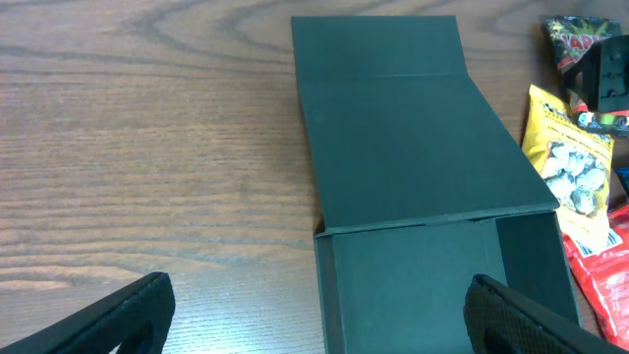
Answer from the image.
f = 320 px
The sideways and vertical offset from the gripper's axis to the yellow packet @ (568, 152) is 26.4 cm right and 5.1 cm down.
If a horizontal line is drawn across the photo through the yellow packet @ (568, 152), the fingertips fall below it.
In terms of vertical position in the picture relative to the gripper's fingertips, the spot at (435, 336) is further down.
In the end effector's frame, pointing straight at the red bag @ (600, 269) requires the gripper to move down.
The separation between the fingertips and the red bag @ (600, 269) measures 37.1 cm.
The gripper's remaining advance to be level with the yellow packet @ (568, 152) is 24.0 cm.
